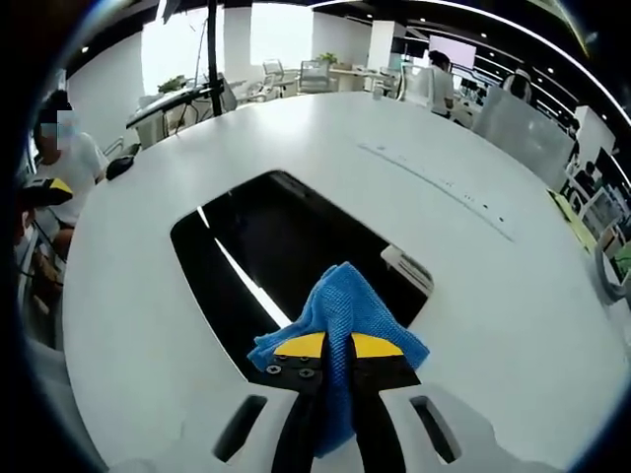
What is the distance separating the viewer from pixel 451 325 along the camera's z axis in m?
0.145

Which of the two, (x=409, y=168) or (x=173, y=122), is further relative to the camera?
(x=173, y=122)

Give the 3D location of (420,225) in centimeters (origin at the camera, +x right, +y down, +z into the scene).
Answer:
(10.8, -1.7, 22.1)

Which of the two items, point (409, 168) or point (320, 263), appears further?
point (409, 168)

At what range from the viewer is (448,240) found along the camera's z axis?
20.8 cm

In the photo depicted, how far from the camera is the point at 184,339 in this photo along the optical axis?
12.5cm

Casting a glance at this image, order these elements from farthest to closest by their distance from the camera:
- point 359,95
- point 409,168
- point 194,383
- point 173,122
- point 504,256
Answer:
point 173,122 > point 359,95 > point 409,168 > point 504,256 > point 194,383

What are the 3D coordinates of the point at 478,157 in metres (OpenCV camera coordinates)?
(0.407, -0.221, 0.411)

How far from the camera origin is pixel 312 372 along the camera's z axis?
0.232 ft

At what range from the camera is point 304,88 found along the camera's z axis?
2653mm

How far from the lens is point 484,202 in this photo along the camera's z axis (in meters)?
0.267

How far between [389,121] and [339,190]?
0.380 metres

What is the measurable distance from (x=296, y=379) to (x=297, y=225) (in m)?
0.154

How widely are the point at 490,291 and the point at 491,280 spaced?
1.5cm

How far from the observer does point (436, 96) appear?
4.523ft

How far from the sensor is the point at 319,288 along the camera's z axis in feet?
0.427

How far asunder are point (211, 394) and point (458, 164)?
51.7 centimetres
